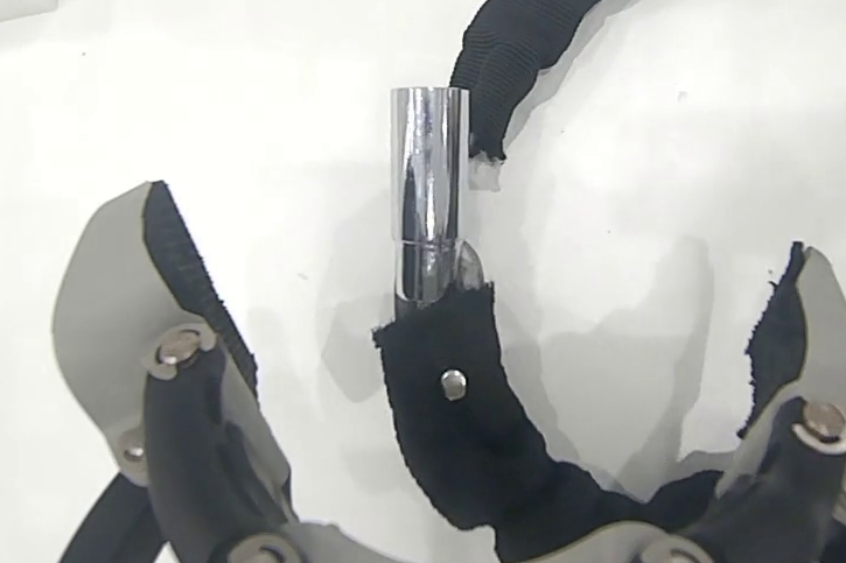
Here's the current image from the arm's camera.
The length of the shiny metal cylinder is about 5 cm.
